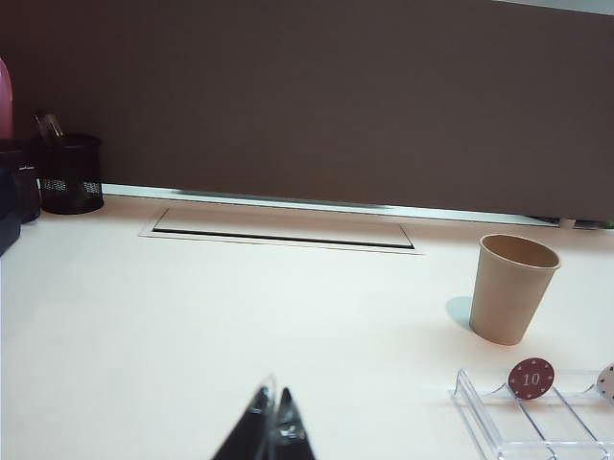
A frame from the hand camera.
[INFO] the tan paper cup size along longest axis: 110 mm
[INFO] the tan paper cup distance from viewpoint: 393 mm
